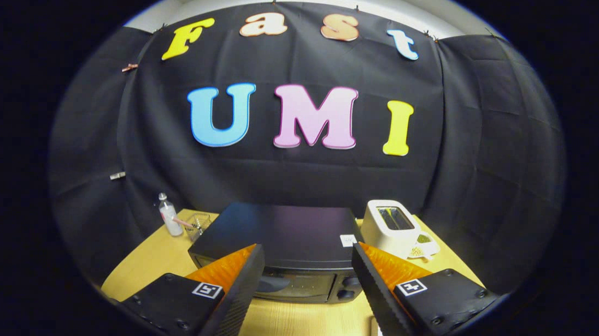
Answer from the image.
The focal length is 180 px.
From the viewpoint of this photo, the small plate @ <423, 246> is 42.8 cm away.
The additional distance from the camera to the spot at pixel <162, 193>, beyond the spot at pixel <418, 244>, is 29.2 cm.
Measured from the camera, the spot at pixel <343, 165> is 81.6 cm away.
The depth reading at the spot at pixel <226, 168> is 78.9 cm.
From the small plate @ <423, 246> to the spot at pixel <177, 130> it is 118.0 cm.
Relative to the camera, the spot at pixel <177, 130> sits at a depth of 72.9 cm.
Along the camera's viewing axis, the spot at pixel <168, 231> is 49.0 cm out.
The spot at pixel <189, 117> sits 72.3 cm from the camera.
